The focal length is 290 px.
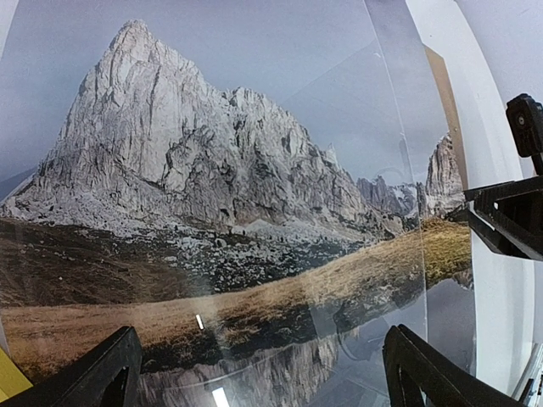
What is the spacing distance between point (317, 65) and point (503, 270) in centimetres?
32.5

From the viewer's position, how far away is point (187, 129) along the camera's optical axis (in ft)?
0.384

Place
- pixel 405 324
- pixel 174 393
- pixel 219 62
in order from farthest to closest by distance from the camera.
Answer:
pixel 405 324
pixel 219 62
pixel 174 393

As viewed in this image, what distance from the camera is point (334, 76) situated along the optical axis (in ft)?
0.526

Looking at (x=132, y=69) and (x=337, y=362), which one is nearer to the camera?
(x=132, y=69)

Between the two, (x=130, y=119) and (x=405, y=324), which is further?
(x=405, y=324)

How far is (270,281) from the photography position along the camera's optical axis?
124 mm

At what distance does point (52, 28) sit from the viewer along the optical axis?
0.308ft

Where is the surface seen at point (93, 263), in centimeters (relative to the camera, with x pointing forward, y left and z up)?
(9.3, 6.3, -2.4)

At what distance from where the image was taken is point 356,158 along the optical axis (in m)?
0.156

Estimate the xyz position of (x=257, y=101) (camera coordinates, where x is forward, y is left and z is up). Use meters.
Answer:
(0.134, 0.003, 0.047)

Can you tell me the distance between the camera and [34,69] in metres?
0.090

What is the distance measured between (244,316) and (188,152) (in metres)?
0.074

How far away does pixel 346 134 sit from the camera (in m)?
0.156

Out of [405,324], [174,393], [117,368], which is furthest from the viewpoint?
[405,324]

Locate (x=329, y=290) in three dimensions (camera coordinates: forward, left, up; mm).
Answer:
(136, -33, -46)

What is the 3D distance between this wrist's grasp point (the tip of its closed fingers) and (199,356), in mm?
31

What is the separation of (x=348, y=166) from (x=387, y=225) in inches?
1.72

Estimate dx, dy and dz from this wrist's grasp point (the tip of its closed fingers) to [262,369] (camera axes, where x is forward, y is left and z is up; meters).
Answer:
(0.023, 0.000, -0.025)

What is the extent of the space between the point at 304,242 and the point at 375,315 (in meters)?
0.066

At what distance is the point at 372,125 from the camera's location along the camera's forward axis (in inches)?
6.60

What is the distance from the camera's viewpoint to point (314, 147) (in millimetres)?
144

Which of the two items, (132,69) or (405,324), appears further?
(405,324)

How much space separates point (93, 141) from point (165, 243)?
5.1 centimetres

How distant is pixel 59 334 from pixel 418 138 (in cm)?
24.0

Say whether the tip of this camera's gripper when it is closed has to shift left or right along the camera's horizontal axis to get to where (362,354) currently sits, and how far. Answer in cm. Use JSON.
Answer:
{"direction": "right", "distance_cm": 5.7}

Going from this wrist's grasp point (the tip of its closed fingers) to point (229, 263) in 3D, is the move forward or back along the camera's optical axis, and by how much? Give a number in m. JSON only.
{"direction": "forward", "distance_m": 0.024}
